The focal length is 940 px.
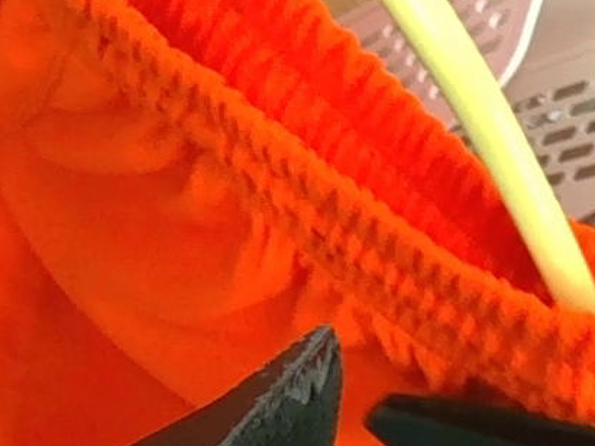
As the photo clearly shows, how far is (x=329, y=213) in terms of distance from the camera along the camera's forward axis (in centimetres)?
19.5

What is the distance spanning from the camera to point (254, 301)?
0.239 metres

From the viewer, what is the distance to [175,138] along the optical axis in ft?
0.727

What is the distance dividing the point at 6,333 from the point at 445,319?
0.979 feet

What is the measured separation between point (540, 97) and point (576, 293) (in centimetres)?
29.9

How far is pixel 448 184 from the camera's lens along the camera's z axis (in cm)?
19.9

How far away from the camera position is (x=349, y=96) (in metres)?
0.206

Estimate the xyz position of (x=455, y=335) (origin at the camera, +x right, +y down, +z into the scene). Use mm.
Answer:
(33, 23, 192)

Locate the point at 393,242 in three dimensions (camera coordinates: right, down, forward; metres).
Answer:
(0.020, 0.004, 0.189)

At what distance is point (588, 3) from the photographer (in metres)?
0.403

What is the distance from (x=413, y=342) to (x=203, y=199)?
6.0 cm

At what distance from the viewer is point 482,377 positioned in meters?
0.202

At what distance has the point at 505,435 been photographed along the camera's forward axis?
20.3 centimetres

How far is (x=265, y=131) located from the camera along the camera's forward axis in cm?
19.6

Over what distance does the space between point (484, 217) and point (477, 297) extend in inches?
0.82

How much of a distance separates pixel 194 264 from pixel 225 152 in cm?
5.2

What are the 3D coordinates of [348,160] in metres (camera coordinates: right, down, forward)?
(0.012, -0.014, 0.207)
